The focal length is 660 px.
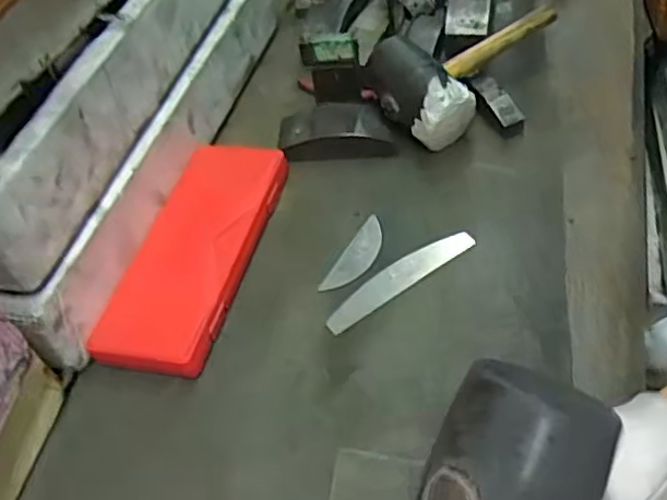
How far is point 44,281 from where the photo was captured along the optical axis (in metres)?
0.518

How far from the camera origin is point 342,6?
0.818m

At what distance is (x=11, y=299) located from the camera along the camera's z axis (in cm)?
52.4

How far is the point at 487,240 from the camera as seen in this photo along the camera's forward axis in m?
0.609

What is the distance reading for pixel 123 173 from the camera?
60.2 cm

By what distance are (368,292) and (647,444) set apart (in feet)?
1.066

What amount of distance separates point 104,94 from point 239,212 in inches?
6.13

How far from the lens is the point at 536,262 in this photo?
0.588 m

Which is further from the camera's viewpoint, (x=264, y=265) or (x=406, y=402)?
(x=264, y=265)

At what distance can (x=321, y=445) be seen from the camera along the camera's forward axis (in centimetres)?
50.4

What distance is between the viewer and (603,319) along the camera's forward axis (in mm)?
544

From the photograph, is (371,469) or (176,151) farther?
(176,151)

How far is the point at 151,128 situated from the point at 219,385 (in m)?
0.256

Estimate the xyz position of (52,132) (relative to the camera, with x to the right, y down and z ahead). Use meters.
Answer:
(-0.208, -0.087, 0.509)

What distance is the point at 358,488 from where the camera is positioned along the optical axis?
1.549 ft

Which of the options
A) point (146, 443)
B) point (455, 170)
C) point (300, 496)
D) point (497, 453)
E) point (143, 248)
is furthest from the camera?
point (455, 170)

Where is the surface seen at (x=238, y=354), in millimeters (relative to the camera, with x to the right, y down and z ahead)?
(-79, 88, 563)

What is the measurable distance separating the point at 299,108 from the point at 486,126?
21.1 centimetres

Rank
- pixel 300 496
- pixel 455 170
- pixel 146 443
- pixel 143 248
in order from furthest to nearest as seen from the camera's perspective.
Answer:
1. pixel 455 170
2. pixel 143 248
3. pixel 146 443
4. pixel 300 496

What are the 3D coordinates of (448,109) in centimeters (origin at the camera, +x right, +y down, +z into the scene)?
(11.5, -14.0, 65.1)

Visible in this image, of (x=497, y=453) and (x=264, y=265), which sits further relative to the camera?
(x=264, y=265)

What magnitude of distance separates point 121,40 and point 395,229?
29.6 centimetres

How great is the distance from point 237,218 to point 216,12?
0.892 ft
